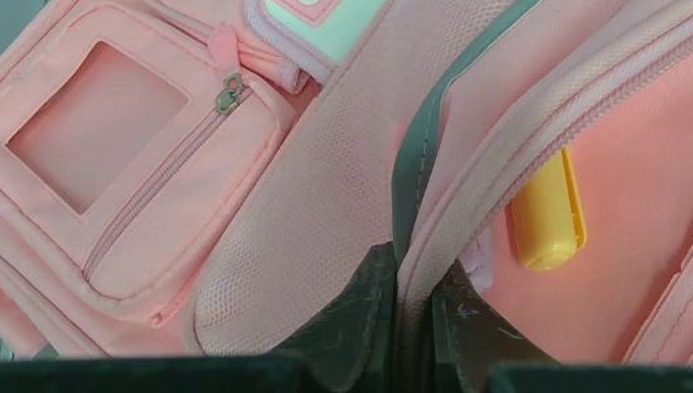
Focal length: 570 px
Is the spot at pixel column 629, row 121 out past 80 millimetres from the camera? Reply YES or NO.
YES

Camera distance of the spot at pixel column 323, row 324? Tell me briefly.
Depth: 92 millimetres.

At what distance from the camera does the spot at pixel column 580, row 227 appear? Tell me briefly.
Looks like 179 millimetres.

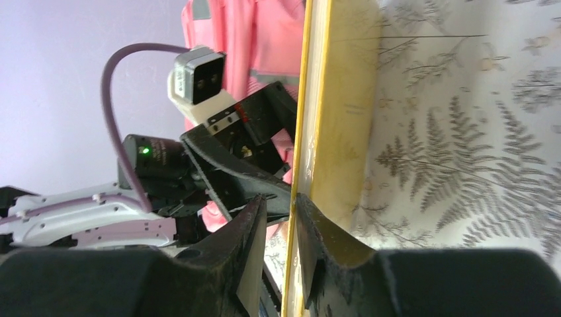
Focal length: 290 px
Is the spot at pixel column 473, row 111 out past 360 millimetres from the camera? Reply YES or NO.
NO

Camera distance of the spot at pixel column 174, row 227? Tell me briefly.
Depth: 606 millimetres.

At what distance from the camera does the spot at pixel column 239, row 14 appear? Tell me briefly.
Looks like 325 millimetres.

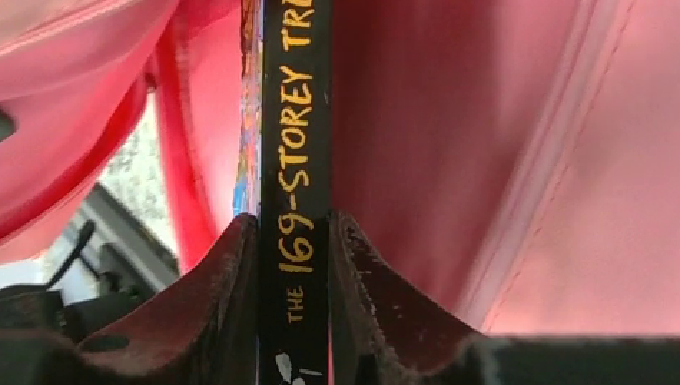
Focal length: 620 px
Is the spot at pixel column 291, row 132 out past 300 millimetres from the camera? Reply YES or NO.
NO

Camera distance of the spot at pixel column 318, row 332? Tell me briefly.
Depth: 130 millimetres.

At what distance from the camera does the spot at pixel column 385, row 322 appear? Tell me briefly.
Looks like 84 millimetres.

